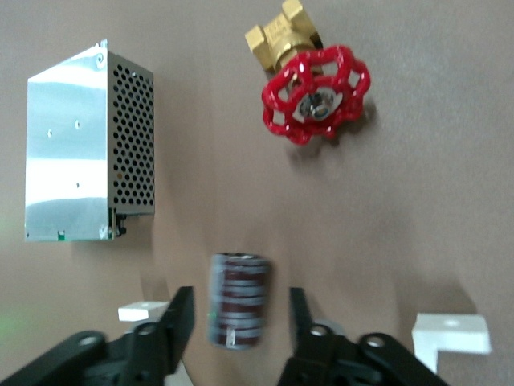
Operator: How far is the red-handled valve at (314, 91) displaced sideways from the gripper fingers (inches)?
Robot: It's 1.3 inches to the right.
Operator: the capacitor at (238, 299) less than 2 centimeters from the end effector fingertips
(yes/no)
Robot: Yes
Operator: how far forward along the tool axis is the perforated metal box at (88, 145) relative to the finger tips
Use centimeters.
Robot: 4.7 centimeters from the fingertips.
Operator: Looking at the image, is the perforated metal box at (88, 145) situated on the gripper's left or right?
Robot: I'm going with left.
